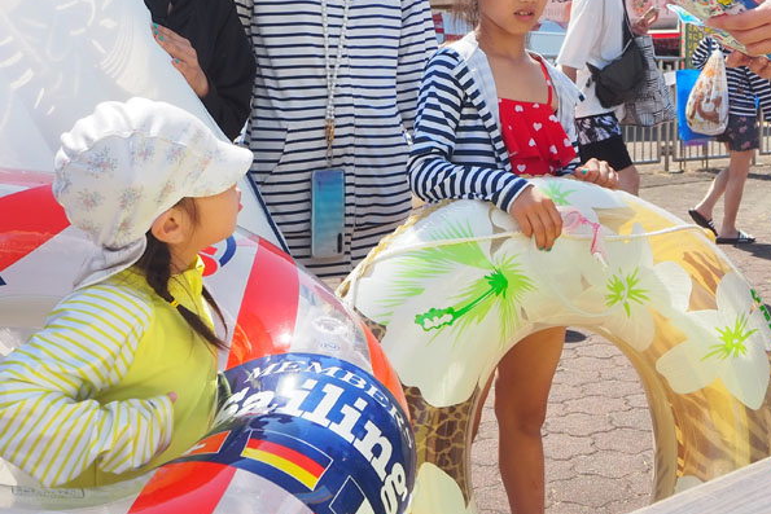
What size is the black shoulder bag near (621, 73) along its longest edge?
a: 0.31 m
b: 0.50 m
a
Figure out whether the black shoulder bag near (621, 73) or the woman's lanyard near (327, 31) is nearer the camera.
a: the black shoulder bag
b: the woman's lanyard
b
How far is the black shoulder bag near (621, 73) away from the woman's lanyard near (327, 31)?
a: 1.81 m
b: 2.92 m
a
